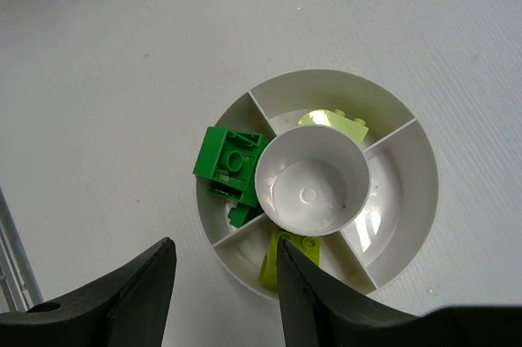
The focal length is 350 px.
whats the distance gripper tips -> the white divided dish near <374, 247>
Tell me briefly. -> About 165 mm from the white divided dish near <374, 247>.
